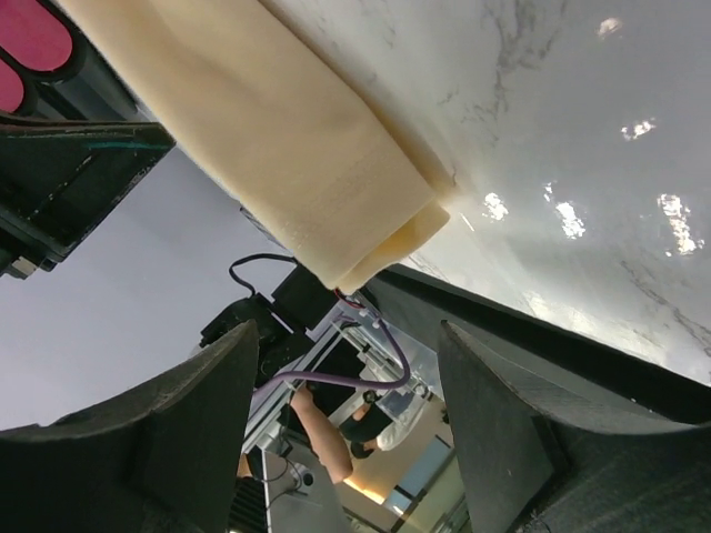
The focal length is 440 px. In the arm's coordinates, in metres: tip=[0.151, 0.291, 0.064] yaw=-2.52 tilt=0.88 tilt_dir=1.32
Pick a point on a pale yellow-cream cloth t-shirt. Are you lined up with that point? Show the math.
Pale yellow-cream cloth t-shirt: at (256, 108)
Going straight down, the gripper lands at: (448, 217)
Offset right in the image: about -0.061 m
Offset up in the image: about 0.035 m
Image right, in the arm's axes = (cos(yaw), sin(yaw)) = (cos(-2.52), sin(-2.52)) = (-0.813, -0.582)
Image up, in the arm's axes = (-sin(yaw), cos(yaw)) = (0.582, -0.813)
Move = offset right * image right + offset up * image up = -0.061 * (-0.813, -0.582) + 0.035 * (0.582, -0.813) = (0.070, 0.007) m
Goal = tip + move = (0.151, 0.291) + (0.070, 0.007) = (0.221, 0.298) m
Length of the move = sqrt(0.070^2 + 0.007^2) = 0.070 m
Lined up (within 0.02 m)? 0.070 >= 0.02, so no
